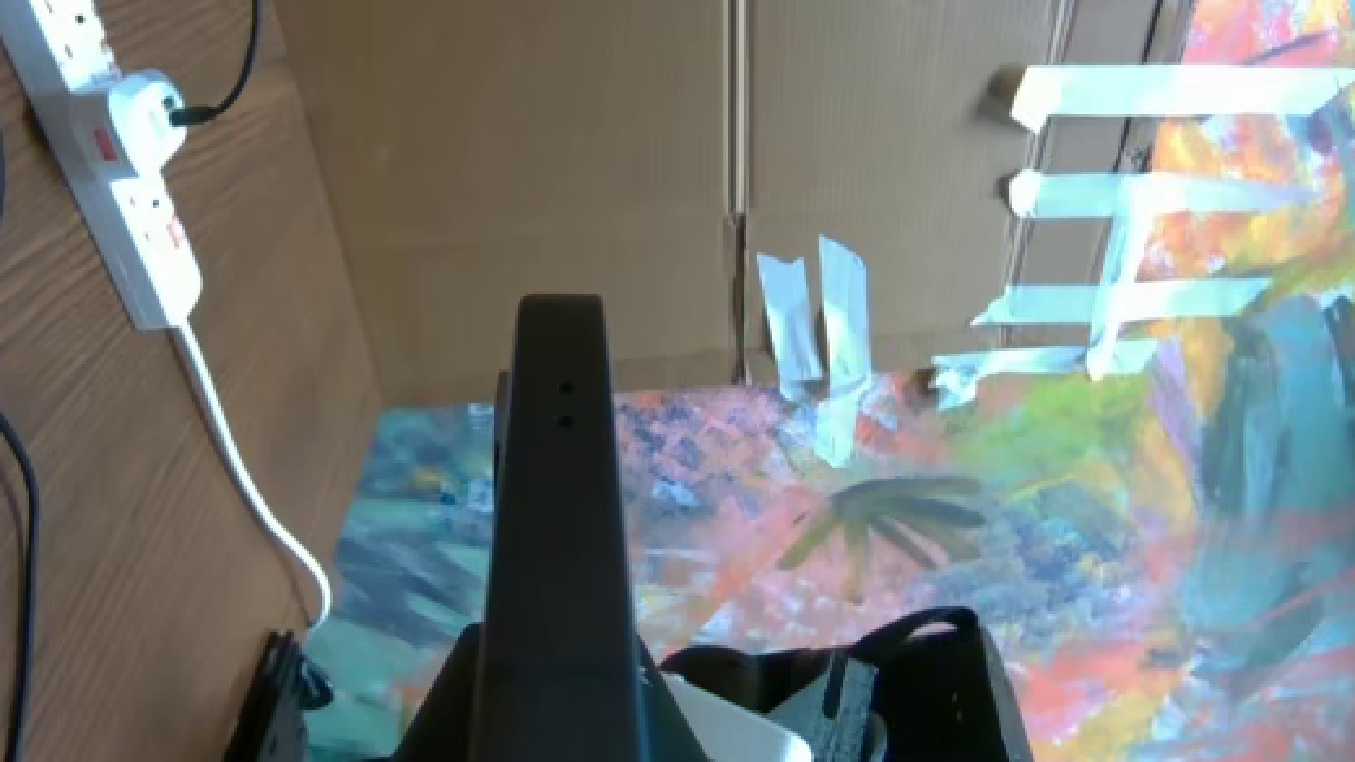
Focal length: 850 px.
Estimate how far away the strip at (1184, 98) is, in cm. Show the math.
Actual size: about 32.8 cm
Edge pixels: (1010, 98), (1327, 98)
Apparent size = 1327 - 1010 = 317 px
Depth = focal length * actual size / apparent size = 850 * 32.8 / 317 = 87.9 cm
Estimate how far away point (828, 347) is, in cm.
101.1
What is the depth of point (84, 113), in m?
0.440
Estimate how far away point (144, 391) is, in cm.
53.4
